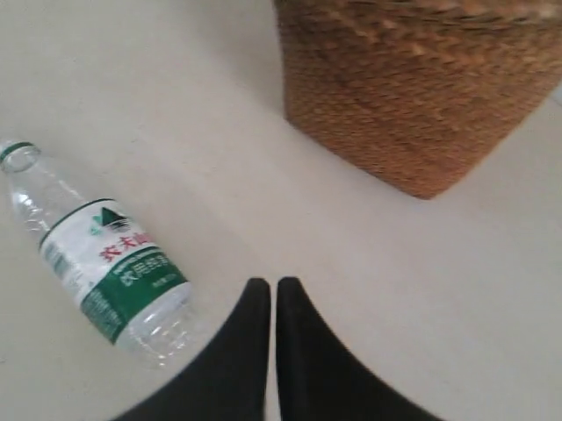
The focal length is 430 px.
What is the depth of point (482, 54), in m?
0.21
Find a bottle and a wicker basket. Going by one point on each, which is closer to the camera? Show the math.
Bottle: at (108, 263), depth ≈ 29.4 cm
Wicker basket: at (408, 87), depth ≈ 25.1 cm
Compare the depths: 25.1 < 29.4
Answer: wicker basket
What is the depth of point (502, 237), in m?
0.37
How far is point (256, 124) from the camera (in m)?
0.41
